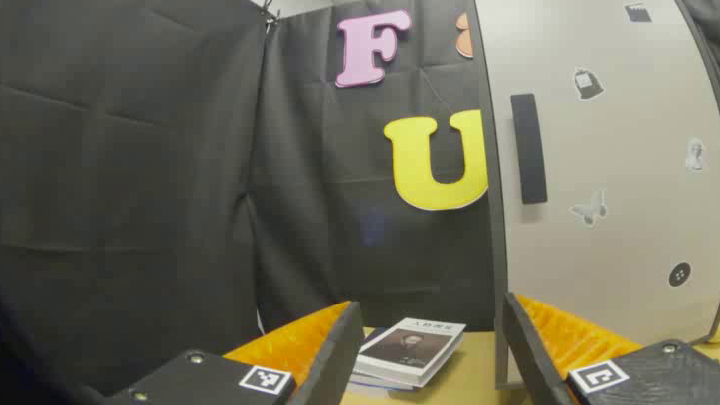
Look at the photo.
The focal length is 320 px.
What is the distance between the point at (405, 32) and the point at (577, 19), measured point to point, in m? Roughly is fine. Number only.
0.88
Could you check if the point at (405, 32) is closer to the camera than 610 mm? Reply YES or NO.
NO
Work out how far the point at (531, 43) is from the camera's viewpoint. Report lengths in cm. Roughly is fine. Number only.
34
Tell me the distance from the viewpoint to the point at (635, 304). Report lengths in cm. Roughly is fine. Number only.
29
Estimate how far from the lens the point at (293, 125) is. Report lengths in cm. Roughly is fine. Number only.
116
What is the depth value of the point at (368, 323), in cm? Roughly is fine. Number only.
115
